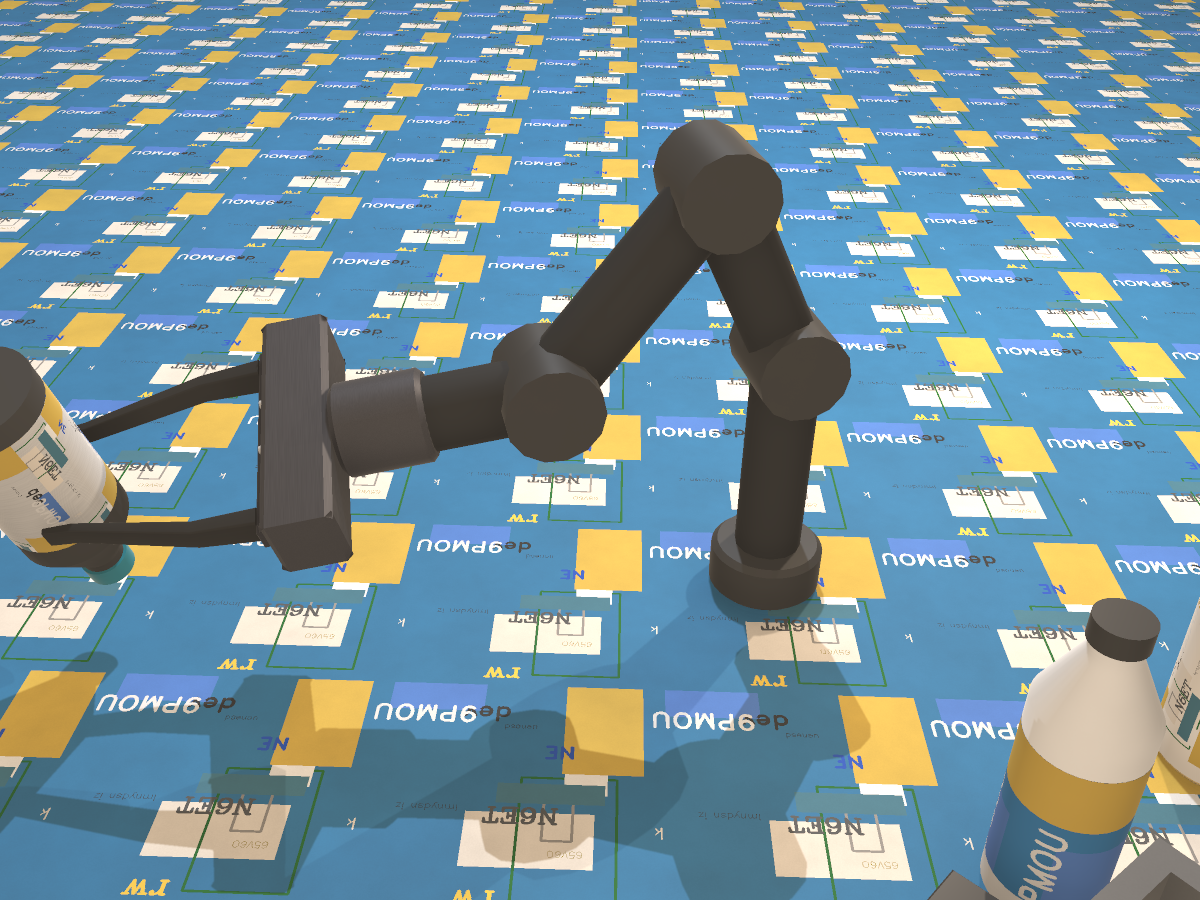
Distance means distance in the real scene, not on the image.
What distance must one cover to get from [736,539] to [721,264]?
0.22m

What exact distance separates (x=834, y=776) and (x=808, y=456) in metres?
0.21

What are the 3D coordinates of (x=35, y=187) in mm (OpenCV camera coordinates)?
(-707, -329, 1506)

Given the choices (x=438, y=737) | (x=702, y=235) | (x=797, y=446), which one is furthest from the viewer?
(x=797, y=446)

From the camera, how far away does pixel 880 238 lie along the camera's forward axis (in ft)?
4.65

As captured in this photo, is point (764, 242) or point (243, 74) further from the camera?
point (243, 74)

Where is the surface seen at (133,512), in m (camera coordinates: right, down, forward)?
(-0.357, 0.048, 0.920)

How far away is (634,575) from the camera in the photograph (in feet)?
2.84

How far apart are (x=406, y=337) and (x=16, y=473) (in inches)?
22.02

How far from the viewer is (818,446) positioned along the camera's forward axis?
1021 millimetres

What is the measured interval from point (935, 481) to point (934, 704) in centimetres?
26.4

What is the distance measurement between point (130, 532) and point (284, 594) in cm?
18.1

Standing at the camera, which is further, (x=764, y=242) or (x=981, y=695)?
(x=981, y=695)

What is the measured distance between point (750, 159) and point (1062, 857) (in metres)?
0.39

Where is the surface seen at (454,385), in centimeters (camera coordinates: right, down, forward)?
(-8.4, -3.7, 69.1)

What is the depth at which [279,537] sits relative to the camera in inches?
25.72

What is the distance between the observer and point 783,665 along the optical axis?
2.587 feet

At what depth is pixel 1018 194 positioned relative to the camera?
5.101 feet

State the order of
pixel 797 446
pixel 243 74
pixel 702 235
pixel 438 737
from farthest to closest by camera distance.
pixel 243 74 > pixel 797 446 > pixel 438 737 > pixel 702 235

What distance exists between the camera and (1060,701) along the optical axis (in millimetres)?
566

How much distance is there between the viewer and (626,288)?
68.1 centimetres

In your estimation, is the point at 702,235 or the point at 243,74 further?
the point at 243,74

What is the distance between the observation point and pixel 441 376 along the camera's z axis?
0.70 meters
